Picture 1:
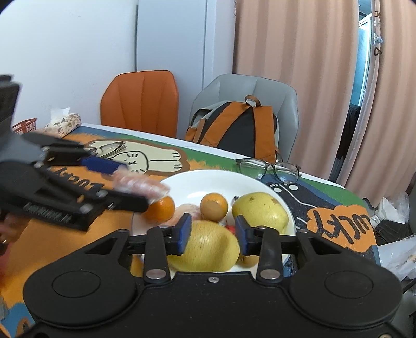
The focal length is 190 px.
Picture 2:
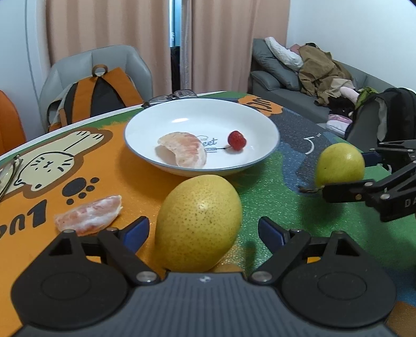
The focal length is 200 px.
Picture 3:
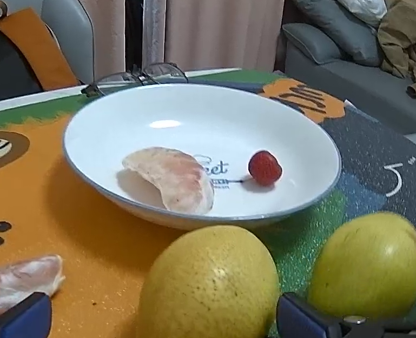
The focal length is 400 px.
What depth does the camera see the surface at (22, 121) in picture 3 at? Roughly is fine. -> 38cm
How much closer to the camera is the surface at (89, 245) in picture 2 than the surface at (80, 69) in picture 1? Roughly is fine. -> 64cm
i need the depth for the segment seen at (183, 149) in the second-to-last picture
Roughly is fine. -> 21cm
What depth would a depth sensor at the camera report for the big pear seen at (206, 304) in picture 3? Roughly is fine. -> 14cm
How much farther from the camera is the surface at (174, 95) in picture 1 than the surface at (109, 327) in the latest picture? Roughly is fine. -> 76cm
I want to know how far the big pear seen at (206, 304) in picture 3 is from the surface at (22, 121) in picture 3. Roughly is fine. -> 32cm
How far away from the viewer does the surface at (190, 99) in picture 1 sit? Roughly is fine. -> 104cm
